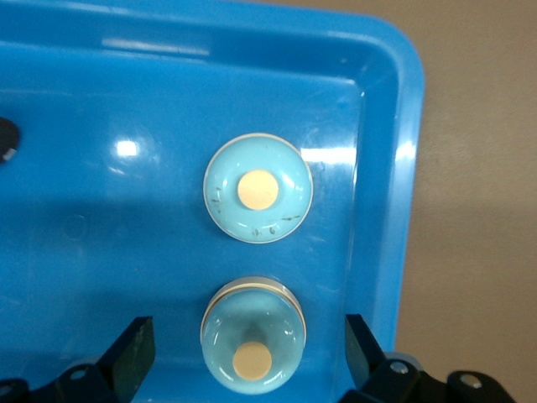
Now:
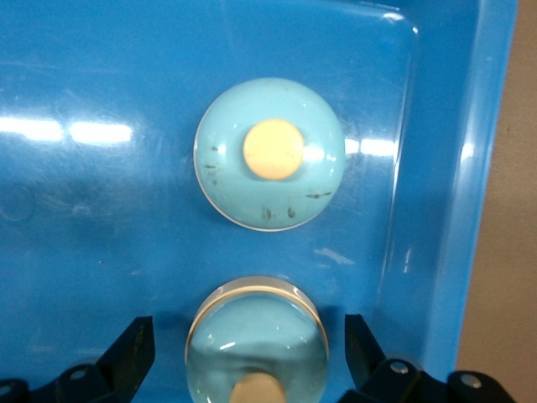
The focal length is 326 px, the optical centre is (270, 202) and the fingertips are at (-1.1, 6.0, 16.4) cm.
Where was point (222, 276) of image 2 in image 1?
[227, 277]
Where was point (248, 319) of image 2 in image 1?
[245, 307]
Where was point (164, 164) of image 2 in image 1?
[182, 196]
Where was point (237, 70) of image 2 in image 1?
[235, 126]
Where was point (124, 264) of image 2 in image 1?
[154, 270]
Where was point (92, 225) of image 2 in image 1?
[129, 242]
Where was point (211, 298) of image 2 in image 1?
[219, 293]
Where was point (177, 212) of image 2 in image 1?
[192, 230]
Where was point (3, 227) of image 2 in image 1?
[64, 244]
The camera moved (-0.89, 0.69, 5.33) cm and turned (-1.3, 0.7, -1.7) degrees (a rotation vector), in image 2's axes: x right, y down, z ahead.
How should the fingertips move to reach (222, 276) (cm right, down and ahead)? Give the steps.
Match in image 1: (227, 277)
Lens distortion: small
With the camera's turn undone = (227, 277) rotated by (1.3, -0.7, 1.7) degrees = (221, 268)
Parallax in y = 268 - 276 = -8 px, too small to triangulate
Depth ≈ 15.3 cm
Right of the camera = (x - centre x) · depth / focal length = (222 - 270) · 15.3 / 326 = -2.3 cm
Down from the camera = (y - centre y) · depth / focal length = (276 - 202) · 15.3 / 326 = 3.5 cm
From the fingertips = (right, down, depth) - fingertips = (-2.3, 3.5, 15.3) - (-1.1, 6.0, 16.4) = (-1.2, -2.5, -1.1) cm
Would closing now pinch that exact spot? no
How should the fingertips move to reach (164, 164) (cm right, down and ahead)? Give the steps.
Match in image 1: (182, 196)
Lens distortion: small
With the camera's turn undone = (182, 196) rotated by (1.3, -0.7, 1.7) degrees = (178, 186)
Parallax in y = 186 - 164 = 22 px
Pixels from centre = 186 - 202 = -16 px
Depth = (focal length · move down - pixels from centre · move ahead) / parallax = (326 · 0.69 - (-16) · 5.33) / 22 = (224.94 - (-85.28)) / 22 = 310.22 / 22 = 14.1 cm
Right of the camera = (x - centre x) · depth / focal length = (164 - 270) · 14.1 / 326 = -4.6 cm
Down from the camera = (y - centre y) · depth / focal length = (164 - 202) · 14.1 / 326 = -1.6 cm
From the fingertips = (right, down, depth) - fingertips = (-4.6, -1.6, 14.1) - (-1.1, 6.0, 16.4) = (-3.5, -7.6, -2.3) cm
Would closing now pinch that exact spot? no
